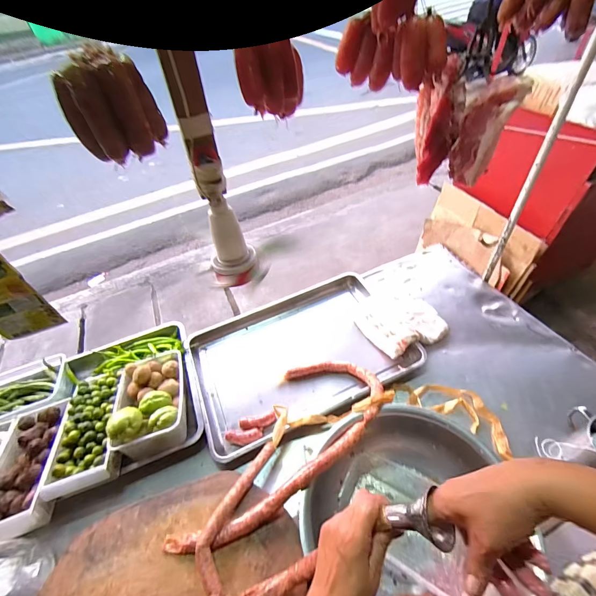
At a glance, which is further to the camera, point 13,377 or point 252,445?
point 13,377

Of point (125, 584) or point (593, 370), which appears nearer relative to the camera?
point (125, 584)

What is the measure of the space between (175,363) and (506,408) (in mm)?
800

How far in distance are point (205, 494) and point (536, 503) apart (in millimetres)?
553

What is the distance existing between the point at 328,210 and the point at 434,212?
998 mm

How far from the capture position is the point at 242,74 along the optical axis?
0.352m

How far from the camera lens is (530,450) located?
0.670 m

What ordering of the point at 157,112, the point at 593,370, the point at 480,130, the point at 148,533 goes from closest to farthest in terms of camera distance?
the point at 157,112
the point at 480,130
the point at 148,533
the point at 593,370

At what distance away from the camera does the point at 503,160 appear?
1.423 m

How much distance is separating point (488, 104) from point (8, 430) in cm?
114.9

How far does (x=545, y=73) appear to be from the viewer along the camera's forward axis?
129.1 cm

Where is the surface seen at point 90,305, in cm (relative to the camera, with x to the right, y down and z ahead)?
(-143.2, 5.0, 215.7)

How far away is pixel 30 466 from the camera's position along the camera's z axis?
25.95 inches

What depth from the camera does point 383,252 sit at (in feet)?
7.063

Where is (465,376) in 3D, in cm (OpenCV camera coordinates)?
(42.6, 20.0, 79.4)

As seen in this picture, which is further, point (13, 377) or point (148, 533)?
point (13, 377)

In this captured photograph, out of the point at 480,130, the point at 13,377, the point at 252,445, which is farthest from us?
the point at 13,377

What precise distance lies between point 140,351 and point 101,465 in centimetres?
32.2

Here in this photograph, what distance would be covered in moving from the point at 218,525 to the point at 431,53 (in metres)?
0.779

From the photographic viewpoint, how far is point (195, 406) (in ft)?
2.511

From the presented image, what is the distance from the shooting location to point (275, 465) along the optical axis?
0.705 m

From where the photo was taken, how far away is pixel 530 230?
4.533 ft

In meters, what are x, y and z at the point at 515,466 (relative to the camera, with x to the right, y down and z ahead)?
(0.190, 0.147, 0.273)
